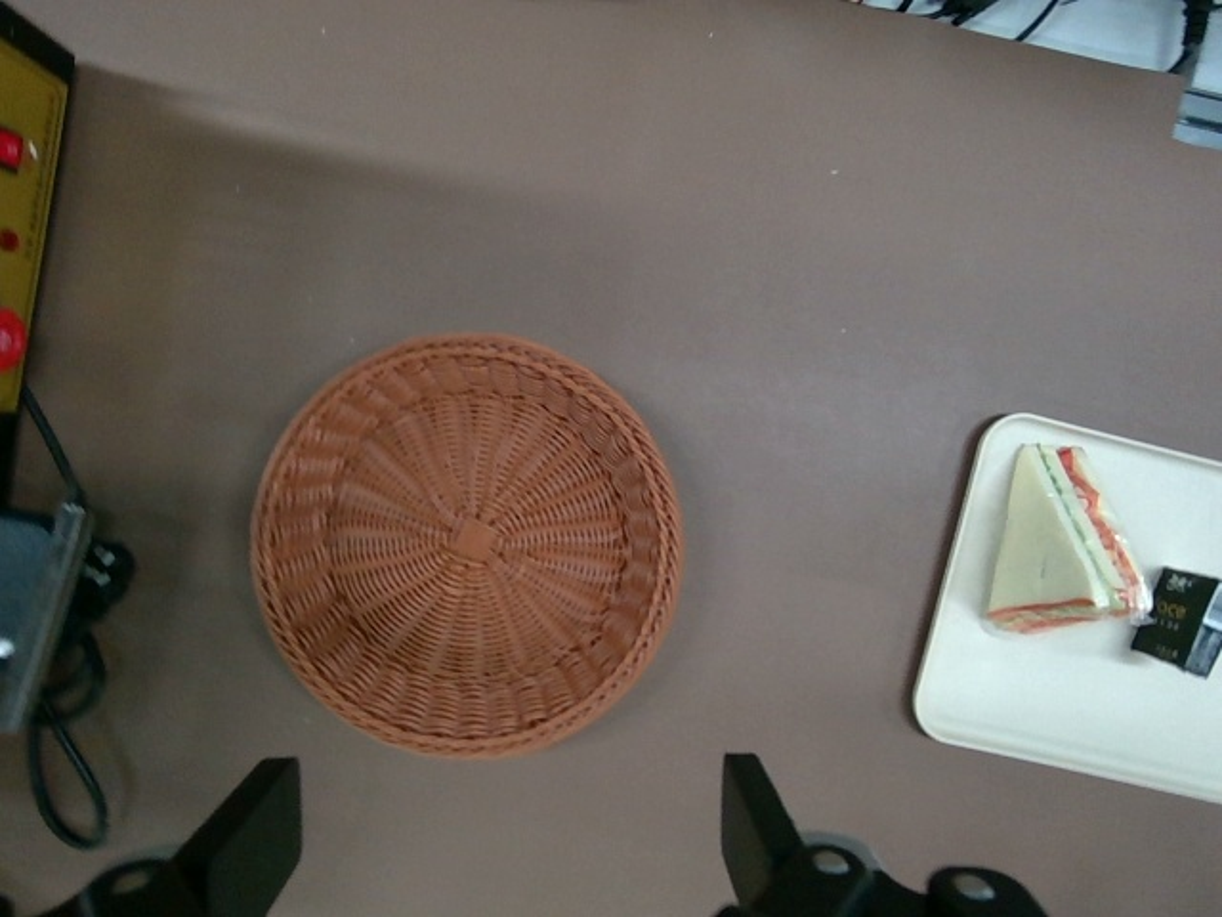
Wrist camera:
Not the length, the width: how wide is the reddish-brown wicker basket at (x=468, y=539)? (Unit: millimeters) 291 mm.
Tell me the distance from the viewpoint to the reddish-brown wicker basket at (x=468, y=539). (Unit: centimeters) 54.4 cm.
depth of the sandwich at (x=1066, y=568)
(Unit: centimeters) 51.2 cm.
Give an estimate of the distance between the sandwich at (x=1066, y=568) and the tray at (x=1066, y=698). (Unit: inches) 5.9 in.
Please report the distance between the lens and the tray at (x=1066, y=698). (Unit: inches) 23.3 in.
